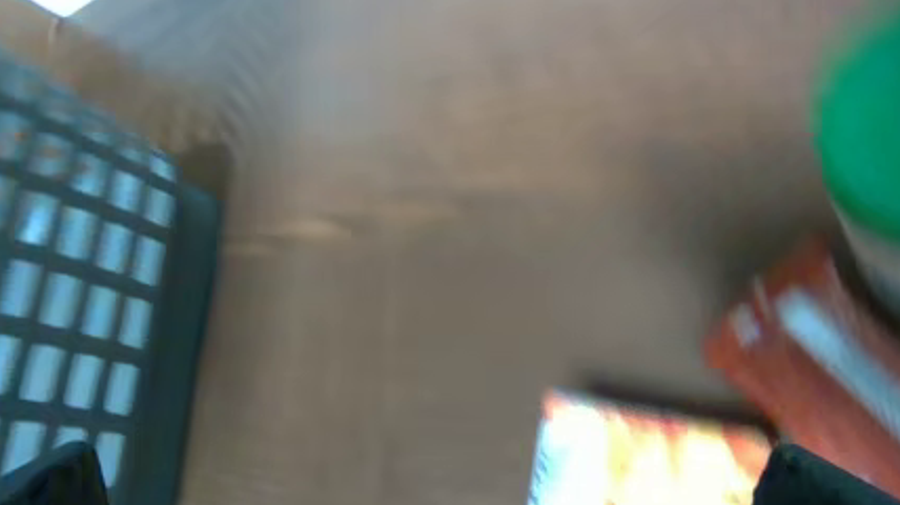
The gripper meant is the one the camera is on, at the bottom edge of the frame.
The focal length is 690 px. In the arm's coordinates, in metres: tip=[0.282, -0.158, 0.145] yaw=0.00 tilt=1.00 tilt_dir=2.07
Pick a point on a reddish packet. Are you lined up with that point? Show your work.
Reddish packet: at (829, 379)
Going straight down, the gripper lands at: (706, 500)
Offset right in the image ≈ 0.037 m
Offset up in the image ≈ 0.033 m
Image right, in the arm's axes = (cos(yaw), sin(yaw)) = (cos(0.00), sin(0.00)) = (1.000, 0.000)
Image up, in the arm's axes = (-sin(yaw), cos(yaw)) = (0.000, 1.000)
Move = offset right × image right + offset up × image up = 0.037 × (1.000, 0.000) + 0.033 × (0.000, 1.000) = (0.037, 0.033) m
Target = tip + move = (0.282, -0.158) + (0.037, 0.033) = (0.319, -0.125) m
Length of the move = √(0.037² + 0.033²) = 0.050 m
Lined up (within 0.02 m)? 0.050 ≥ 0.02, so no
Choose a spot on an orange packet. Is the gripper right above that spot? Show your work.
Orange packet: at (640, 493)
Going straight down, the gripper lands at: (706, 500)
Offset right in the image ≈ -0.019 m
Offset up in the image ≈ 0.002 m
Image right, in the arm's axes = (cos(yaw), sin(yaw)) = (cos(0.00), sin(0.00)) = (1.000, 0.000)
Image up, in the arm's axes = (-sin(yaw), cos(yaw)) = (0.000, 1.000)
Move = offset right × image right + offset up × image up = -0.019 × (1.000, 0.000) + 0.002 × (0.000, 1.000) = (-0.019, 0.002) m
Target = tip + move = (0.282, -0.158) + (-0.019, 0.002) = (0.263, -0.156) m
Length of the move = √((-0.019)² + 0.002²) = 0.019 m
Lined up (within 0.02 m)? 0.019 < 0.02, so yes
